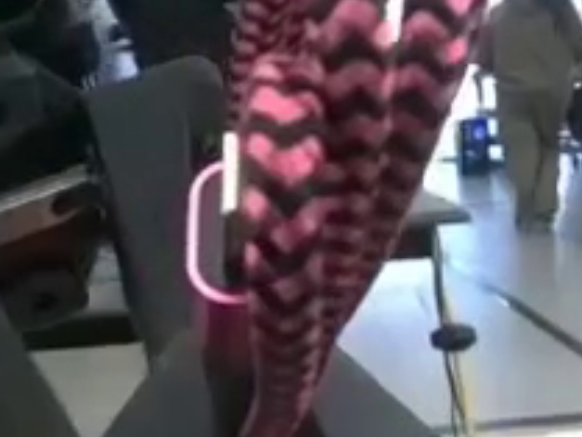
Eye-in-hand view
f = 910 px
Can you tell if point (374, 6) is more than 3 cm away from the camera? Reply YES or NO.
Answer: YES
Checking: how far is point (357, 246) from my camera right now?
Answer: 7.1 cm
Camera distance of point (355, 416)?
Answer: 8.3 cm
